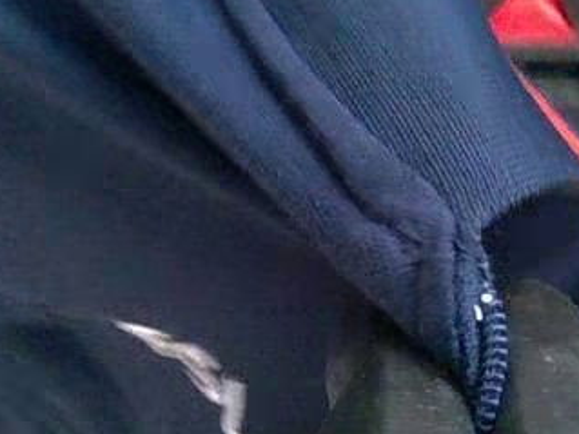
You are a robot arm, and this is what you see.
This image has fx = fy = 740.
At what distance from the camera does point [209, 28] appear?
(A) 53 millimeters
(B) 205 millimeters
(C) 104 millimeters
C
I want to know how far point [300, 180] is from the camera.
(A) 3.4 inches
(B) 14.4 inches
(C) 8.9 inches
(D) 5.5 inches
A
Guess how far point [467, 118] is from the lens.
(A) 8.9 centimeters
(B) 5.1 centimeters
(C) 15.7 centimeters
A
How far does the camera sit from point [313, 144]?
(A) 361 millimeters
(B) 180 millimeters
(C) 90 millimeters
C
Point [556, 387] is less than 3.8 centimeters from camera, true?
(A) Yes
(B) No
B
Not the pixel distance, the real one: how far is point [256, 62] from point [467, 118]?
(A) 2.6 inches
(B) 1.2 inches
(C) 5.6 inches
B
